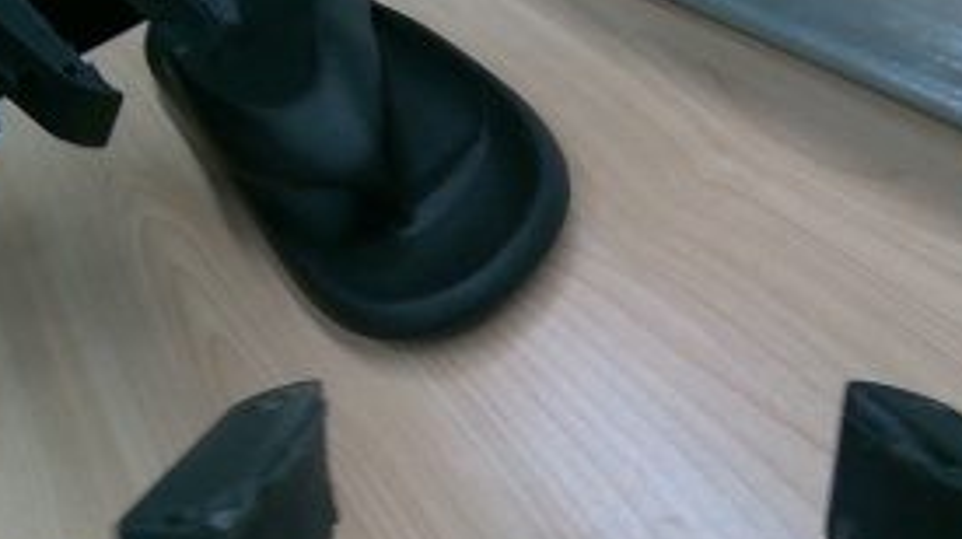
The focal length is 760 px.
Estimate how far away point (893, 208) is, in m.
0.252
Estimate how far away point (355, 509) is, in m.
0.231
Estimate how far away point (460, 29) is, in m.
0.365
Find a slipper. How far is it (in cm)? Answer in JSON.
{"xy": [390, 155], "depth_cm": 27.0}
